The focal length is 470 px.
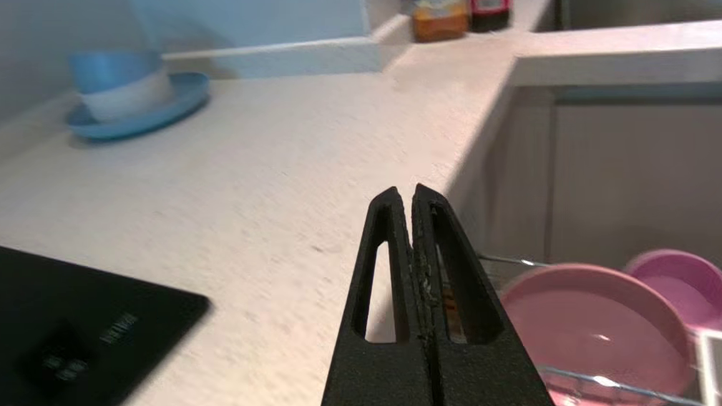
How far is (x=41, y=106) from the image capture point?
650mm

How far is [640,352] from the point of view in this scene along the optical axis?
0.500m

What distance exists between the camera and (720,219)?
595 mm

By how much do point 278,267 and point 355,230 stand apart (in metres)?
0.056

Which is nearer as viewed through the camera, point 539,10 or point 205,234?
point 205,234

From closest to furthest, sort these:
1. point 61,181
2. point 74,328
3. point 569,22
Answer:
1. point 74,328
2. point 61,181
3. point 569,22

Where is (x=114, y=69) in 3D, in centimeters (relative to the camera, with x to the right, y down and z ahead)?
(-28.7, -15.5, 54.7)

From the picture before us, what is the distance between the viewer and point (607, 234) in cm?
67.1

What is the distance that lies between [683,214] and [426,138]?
0.425m

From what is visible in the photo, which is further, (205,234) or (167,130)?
(167,130)

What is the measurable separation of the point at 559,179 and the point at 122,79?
0.582m

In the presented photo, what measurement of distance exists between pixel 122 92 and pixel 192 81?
131mm

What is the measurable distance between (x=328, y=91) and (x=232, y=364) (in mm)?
407

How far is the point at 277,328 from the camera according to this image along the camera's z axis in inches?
9.69

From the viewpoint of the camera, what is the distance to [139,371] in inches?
9.03

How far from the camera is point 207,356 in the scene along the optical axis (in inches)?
9.32

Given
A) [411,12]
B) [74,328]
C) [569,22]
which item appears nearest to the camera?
[74,328]

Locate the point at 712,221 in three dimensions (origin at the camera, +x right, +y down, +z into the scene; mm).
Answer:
(461, 25, 601)

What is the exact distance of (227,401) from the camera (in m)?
0.212

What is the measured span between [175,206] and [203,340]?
168 mm

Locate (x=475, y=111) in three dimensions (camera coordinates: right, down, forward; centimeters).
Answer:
(10.9, -8.7, 44.5)

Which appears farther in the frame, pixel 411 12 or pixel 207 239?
pixel 411 12

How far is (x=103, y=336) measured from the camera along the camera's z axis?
0.831 ft
